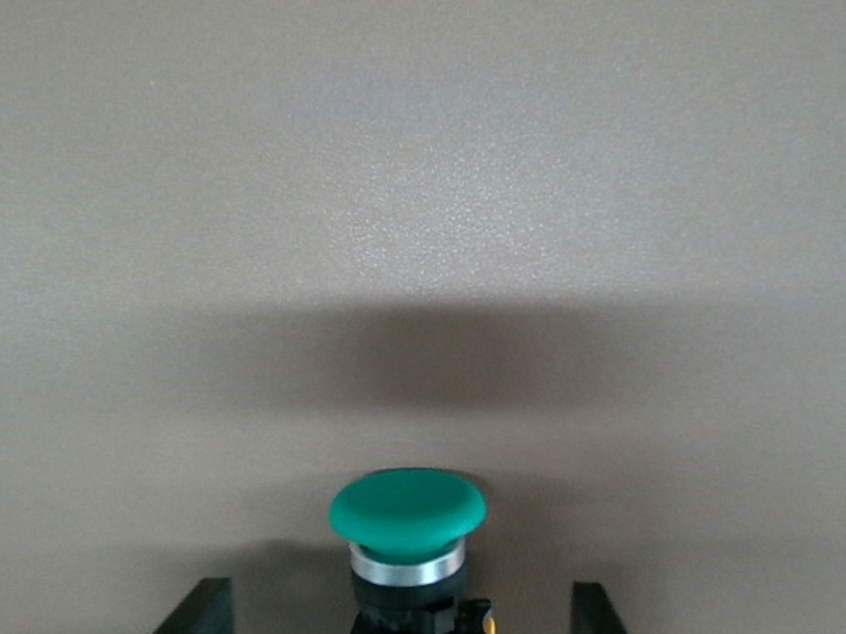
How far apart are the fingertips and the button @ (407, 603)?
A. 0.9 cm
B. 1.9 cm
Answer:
B. 1.9 cm
